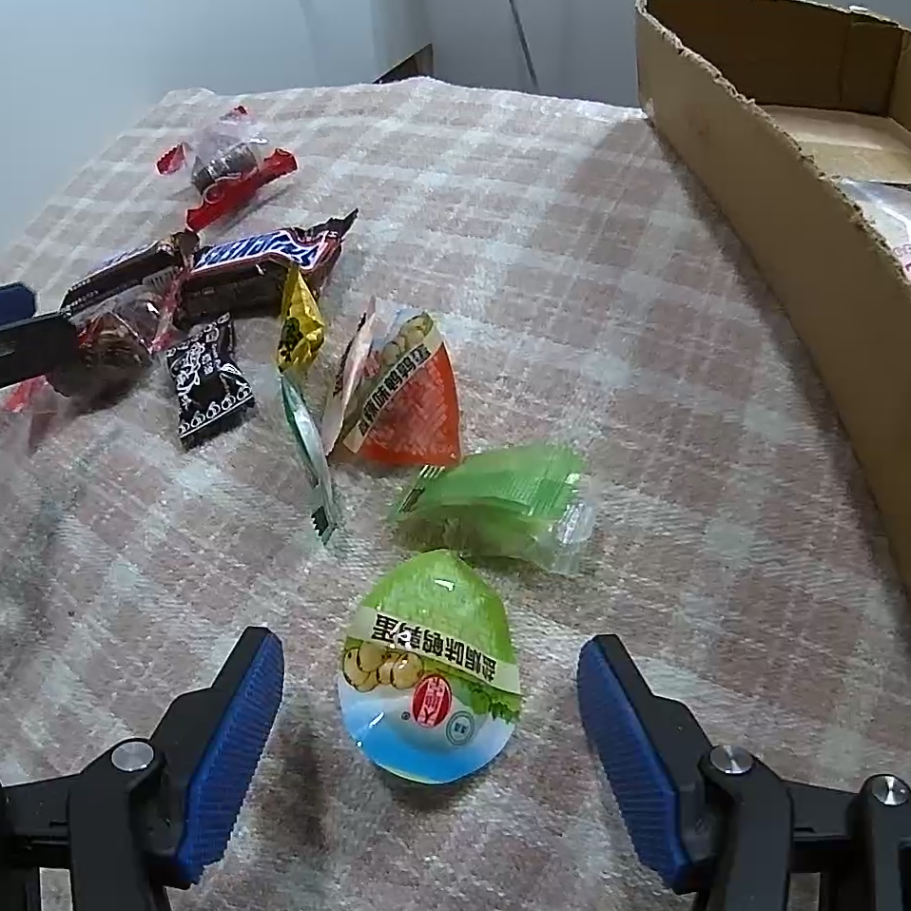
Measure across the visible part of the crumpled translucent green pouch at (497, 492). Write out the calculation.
Actual span ~ 2.6 cm
Endpoints: (486, 559), (506, 447)
Span in the image = sqrt((506 - 486)**2 + (559 - 447)**2) = 114 px
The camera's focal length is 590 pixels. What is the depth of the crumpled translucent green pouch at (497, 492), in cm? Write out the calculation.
Depth = focal length * actual span / span in the image = 590 * 2.6 / 114 = 13.5 cm
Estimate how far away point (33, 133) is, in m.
0.293
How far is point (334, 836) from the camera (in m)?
0.114
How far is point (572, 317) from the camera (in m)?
0.169
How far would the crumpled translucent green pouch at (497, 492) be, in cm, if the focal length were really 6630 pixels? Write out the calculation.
Depth = focal length * actual span / span in the image = 6630 * 2.6 / 114 = 151.2 cm
